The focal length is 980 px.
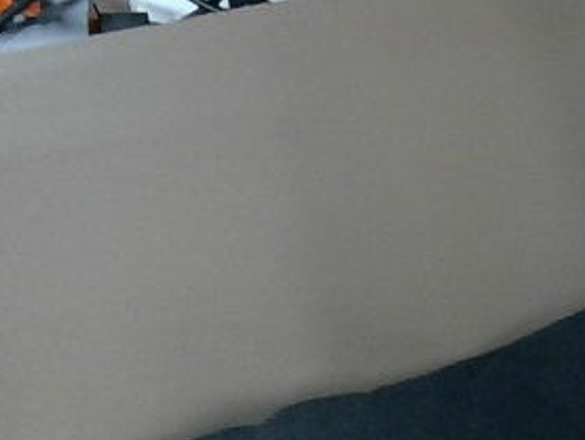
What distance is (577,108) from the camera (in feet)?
0.854

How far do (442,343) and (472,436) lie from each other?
0.024 metres

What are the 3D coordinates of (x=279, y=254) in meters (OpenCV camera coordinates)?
(-0.003, 0.009, 0.250)

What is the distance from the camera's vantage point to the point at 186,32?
27.0 centimetres

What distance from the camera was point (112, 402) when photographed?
0.238 meters

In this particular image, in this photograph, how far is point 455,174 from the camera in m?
0.256

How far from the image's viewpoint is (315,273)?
24.8 centimetres

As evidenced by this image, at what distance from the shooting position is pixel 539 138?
0.258 meters

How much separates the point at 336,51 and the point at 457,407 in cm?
10.0

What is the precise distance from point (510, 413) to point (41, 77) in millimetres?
151

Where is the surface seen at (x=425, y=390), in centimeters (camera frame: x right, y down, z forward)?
(3.2, 4.1, 23.6)

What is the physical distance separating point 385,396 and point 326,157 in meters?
0.065

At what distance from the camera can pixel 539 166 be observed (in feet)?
0.840

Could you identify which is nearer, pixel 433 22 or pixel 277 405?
pixel 277 405

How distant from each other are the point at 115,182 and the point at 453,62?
0.096 m

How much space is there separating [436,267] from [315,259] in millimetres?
31

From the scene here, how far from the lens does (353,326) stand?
24.3cm

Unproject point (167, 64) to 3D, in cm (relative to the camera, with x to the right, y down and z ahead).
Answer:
(-3.4, -4.2, 26.8)

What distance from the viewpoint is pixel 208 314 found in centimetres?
24.5
